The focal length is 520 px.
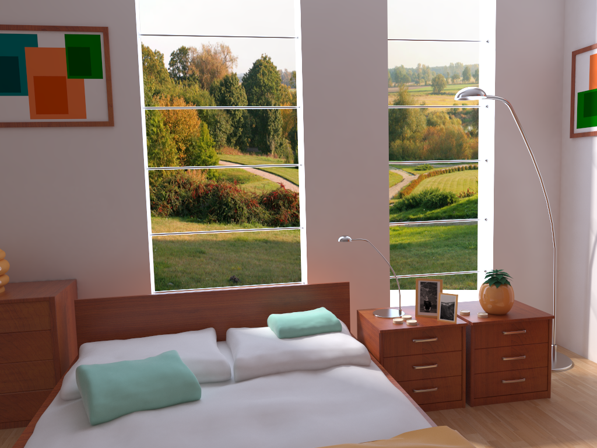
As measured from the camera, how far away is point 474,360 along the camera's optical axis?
252 cm

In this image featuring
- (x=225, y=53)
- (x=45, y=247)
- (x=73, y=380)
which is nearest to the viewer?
(x=73, y=380)

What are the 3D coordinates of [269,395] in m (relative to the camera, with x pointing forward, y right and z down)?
(2.02, -0.12, 0.67)

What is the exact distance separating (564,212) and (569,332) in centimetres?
76

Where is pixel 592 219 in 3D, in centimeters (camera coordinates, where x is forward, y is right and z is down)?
(304, 172, -3)

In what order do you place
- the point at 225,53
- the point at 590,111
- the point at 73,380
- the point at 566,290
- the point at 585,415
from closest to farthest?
the point at 73,380
the point at 585,415
the point at 590,111
the point at 566,290
the point at 225,53

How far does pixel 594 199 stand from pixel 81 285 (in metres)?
2.95

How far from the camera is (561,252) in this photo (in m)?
3.31

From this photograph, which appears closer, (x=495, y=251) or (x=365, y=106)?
(x=365, y=106)

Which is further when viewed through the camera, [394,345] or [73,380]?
[394,345]

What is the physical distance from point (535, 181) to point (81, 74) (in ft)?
8.99

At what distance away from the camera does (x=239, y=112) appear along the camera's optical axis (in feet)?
16.2

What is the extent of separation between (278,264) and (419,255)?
1.40 meters

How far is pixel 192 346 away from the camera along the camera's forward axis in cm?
238

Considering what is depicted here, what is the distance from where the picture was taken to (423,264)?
5.14m

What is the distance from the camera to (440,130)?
16.4ft

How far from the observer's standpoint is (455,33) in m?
4.88

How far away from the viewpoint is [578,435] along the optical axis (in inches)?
88.3

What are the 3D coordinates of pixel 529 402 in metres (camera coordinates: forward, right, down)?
(2.57, 1.15, 0.89)

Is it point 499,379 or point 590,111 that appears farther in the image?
point 590,111

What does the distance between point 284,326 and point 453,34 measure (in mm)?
3681

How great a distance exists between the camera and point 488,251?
130 inches

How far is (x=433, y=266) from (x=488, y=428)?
2.89 metres
